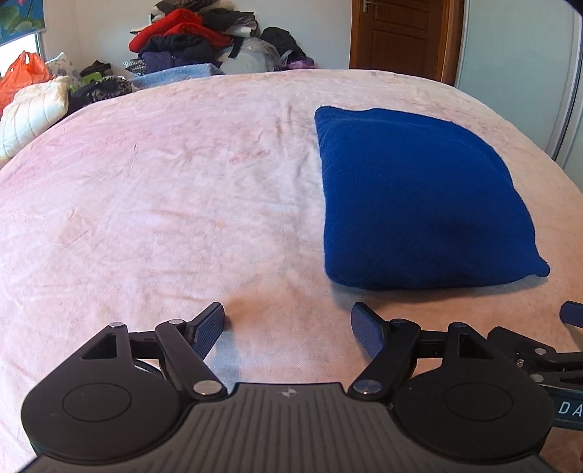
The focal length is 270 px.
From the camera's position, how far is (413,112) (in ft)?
1.38

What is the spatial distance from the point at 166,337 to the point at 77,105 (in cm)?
95.4

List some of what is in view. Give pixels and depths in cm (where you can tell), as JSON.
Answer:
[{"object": "pink bedspread", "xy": [153, 203], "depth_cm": 24.1}, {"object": "orange bag", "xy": [26, 71]}, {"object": "folded dark blue knit garment", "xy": [415, 196], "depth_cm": 18.5}, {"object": "white cushion", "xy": [32, 108]}]

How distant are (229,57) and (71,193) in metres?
1.77

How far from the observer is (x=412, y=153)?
21.9cm

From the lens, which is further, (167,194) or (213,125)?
(213,125)

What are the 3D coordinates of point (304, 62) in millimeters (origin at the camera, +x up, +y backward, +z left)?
(1383, -1760, -118)

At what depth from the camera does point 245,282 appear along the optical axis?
178 mm

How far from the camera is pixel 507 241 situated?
0.17 metres

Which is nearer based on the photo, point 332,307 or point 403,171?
point 332,307

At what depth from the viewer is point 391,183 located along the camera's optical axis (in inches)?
7.55

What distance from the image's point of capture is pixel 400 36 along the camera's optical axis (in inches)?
67.28

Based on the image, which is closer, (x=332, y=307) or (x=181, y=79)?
(x=332, y=307)

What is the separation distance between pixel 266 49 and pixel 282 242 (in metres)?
1.92

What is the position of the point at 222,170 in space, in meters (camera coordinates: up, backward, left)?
(0.077, -0.277, 0.070)

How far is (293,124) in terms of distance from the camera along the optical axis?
0.36 meters

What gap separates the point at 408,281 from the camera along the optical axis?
0.16 metres

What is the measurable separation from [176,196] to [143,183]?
0.06 metres
